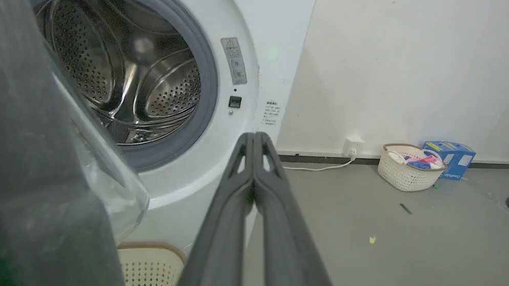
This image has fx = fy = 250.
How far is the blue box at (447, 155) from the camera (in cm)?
145.1
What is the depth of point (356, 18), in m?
0.994
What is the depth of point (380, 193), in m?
1.162
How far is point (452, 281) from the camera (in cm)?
78.8
